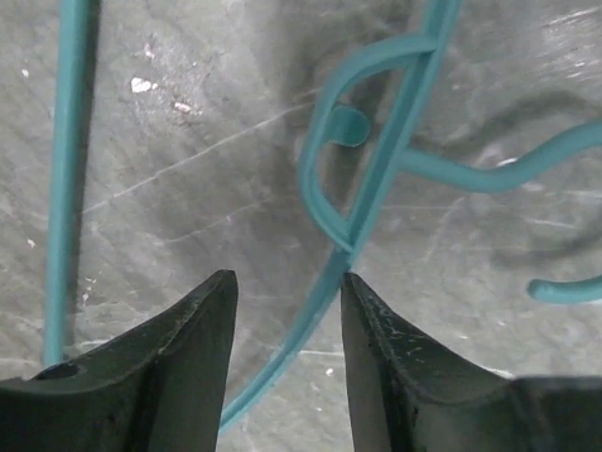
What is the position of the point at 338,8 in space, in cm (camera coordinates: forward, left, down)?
(13.2, -1.0, -5.8)

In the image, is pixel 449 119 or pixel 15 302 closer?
pixel 449 119

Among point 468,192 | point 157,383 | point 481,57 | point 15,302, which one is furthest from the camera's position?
point 15,302

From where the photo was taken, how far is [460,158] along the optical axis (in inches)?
5.95

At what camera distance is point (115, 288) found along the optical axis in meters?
0.18

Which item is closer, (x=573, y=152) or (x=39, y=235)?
(x=573, y=152)

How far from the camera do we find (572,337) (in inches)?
7.28

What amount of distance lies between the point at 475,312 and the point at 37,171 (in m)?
0.16

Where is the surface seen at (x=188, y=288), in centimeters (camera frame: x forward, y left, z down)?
(17.9, 4.0, 2.2)

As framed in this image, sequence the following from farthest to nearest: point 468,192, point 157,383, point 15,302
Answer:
point 15,302
point 468,192
point 157,383

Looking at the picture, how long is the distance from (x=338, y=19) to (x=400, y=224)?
0.220 feet

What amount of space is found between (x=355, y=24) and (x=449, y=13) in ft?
0.08

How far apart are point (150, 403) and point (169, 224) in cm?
9.5

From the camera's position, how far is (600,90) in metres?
0.14

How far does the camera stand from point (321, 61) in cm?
13.8

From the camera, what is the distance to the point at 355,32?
134mm

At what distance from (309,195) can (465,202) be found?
0.05 meters

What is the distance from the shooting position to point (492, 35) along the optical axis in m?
0.13

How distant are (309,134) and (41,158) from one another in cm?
8.5

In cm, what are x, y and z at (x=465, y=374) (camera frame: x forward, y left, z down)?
(7.7, -2.6, 2.3)

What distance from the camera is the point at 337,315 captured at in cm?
18.2

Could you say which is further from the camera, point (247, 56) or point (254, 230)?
point (254, 230)

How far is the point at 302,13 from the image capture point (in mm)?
132
